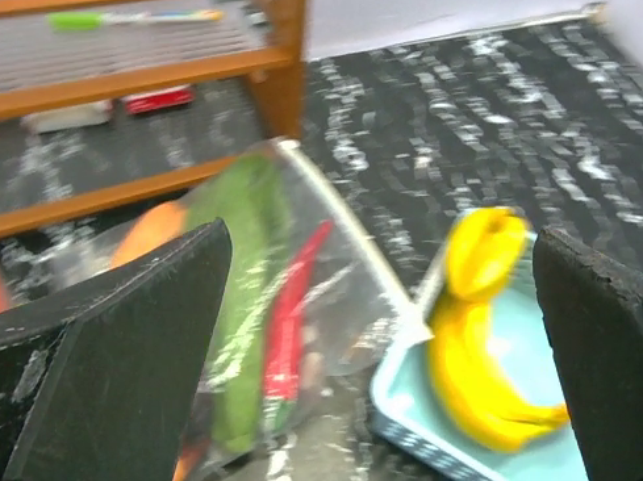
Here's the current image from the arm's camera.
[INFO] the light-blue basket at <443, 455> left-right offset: Right 4 centimeters
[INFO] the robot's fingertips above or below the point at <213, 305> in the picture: Above
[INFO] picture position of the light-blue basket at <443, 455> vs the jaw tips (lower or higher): Lower
